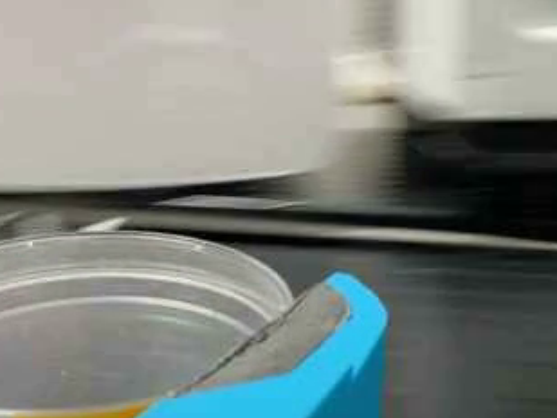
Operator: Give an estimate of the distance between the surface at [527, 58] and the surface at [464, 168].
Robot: 5.1 cm
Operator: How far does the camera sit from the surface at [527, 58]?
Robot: 32.7 cm
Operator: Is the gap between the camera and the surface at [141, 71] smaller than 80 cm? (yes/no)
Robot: yes
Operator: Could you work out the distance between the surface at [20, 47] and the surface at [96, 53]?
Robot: 3.1 cm
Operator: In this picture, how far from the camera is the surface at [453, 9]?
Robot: 32.1 cm
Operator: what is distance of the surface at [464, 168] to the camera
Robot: 34.2 cm
